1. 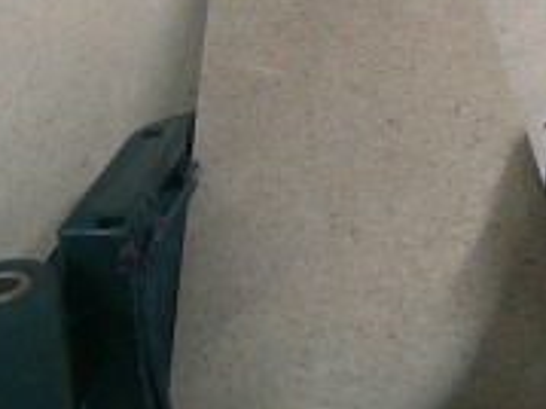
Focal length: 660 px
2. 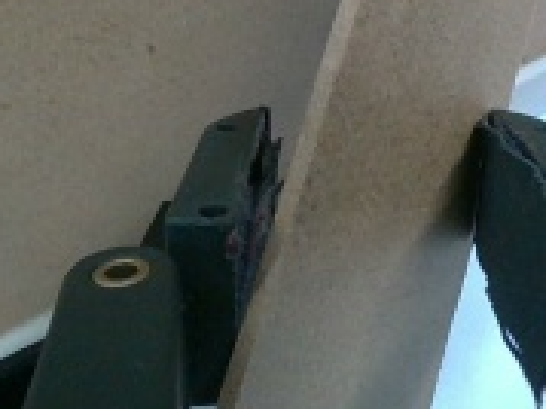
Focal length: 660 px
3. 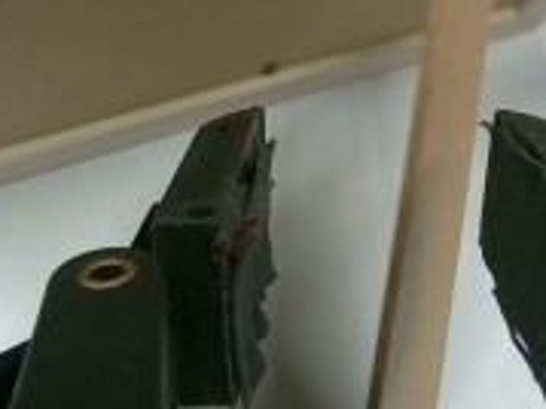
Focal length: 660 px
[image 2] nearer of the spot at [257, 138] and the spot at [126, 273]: The spot at [126, 273]
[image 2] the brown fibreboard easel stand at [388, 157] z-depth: 8.3cm
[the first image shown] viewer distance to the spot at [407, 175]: 8.4cm
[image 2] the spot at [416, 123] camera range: 8.5cm
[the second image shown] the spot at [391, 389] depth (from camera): 9.4cm
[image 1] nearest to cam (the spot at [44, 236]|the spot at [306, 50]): The spot at [306, 50]
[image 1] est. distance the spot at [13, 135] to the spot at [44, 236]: 2.1cm
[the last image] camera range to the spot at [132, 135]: 22.3cm
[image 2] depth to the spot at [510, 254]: 8.6cm
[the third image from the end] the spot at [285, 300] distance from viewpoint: 7.6cm
